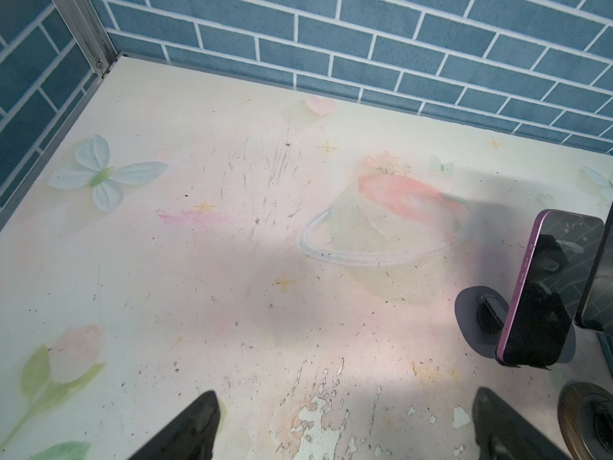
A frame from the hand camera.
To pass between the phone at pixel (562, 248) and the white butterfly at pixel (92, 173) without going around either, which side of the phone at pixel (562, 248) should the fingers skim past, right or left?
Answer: left
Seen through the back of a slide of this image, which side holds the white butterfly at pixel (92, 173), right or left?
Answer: right
